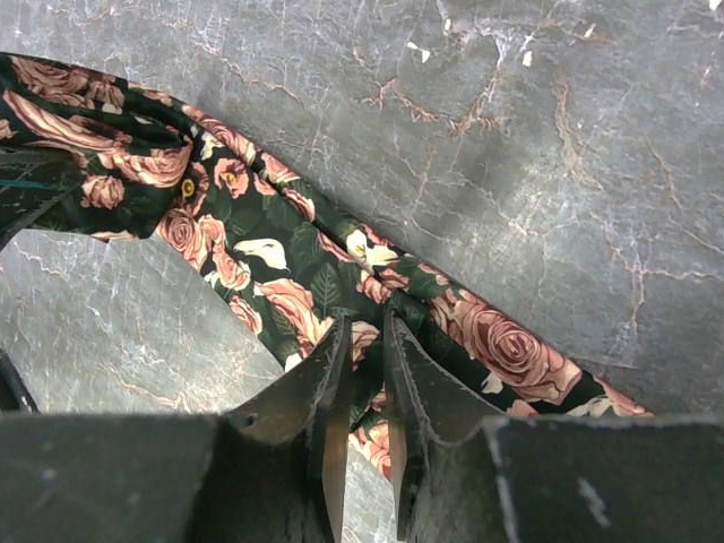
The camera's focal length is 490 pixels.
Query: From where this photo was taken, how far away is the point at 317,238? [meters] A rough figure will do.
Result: 0.16
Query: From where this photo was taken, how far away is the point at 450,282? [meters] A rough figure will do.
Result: 0.14
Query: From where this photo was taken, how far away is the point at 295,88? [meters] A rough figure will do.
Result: 0.18
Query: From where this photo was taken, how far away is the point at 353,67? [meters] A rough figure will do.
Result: 0.16
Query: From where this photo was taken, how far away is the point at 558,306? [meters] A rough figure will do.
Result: 0.13
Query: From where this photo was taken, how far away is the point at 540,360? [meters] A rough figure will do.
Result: 0.13
